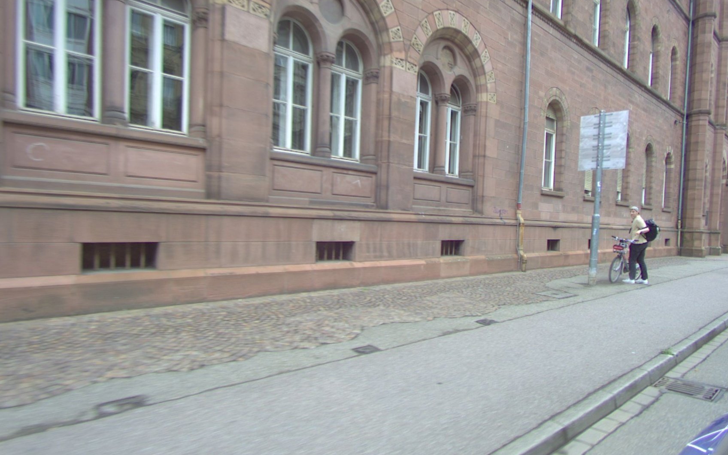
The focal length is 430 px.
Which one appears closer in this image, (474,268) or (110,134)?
(110,134)

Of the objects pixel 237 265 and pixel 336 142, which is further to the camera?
pixel 336 142

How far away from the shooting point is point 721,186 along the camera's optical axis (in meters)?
25.0

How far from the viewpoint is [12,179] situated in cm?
498

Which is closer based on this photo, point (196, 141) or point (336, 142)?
point (196, 141)

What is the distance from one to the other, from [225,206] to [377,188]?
133 inches

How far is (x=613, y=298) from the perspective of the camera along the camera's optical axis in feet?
26.5

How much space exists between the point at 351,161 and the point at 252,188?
2.25m

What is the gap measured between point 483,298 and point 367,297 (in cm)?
210

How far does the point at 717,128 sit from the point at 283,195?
28587mm

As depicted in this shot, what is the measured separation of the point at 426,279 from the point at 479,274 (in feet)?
6.12

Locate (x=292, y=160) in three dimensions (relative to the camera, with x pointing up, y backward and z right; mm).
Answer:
(1125, -7426, -1251)

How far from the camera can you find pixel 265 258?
681cm

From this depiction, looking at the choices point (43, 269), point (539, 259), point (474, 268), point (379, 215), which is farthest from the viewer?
point (539, 259)

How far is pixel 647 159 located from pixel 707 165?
4.91 metres

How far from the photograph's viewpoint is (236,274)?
639 cm

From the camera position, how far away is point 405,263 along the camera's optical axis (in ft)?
29.1

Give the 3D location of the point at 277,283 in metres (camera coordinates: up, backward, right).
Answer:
(-0.87, -6.86, -1.40)

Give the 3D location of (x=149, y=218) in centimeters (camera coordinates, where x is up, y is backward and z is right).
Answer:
(11, -567, -287)

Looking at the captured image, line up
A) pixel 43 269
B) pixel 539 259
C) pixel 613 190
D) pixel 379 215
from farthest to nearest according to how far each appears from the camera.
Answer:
pixel 613 190, pixel 539 259, pixel 379 215, pixel 43 269

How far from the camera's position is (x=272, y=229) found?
6874 mm

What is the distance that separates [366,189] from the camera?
862cm

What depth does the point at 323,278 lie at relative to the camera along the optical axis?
7.47 meters
